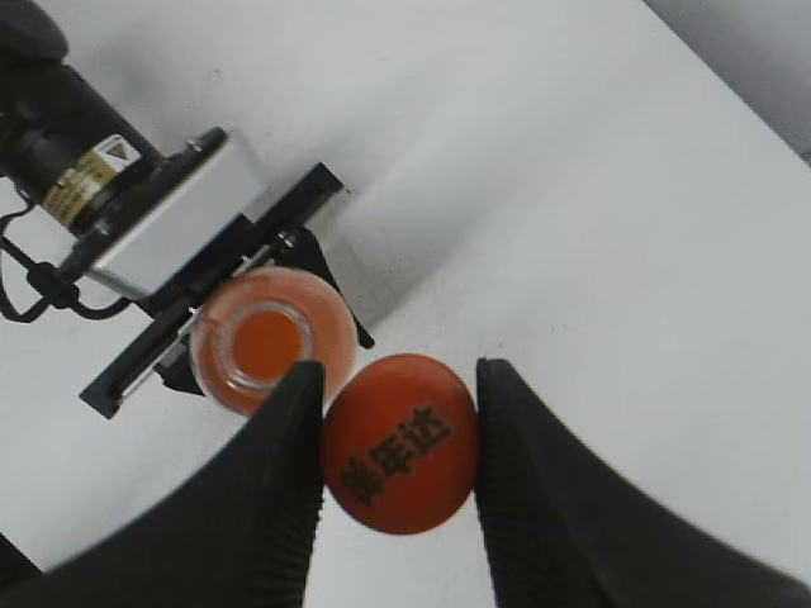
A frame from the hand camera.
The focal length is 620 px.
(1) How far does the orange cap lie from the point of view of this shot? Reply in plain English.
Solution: 4 in.
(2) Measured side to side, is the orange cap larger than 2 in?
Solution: no
